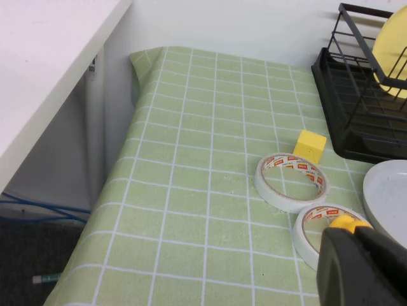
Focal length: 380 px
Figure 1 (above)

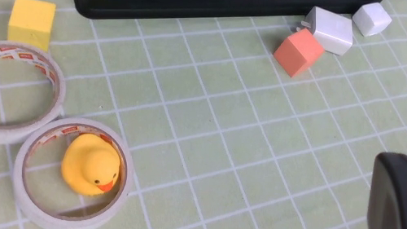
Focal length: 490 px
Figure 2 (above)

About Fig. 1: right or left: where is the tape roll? Right
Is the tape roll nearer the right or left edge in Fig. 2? Left
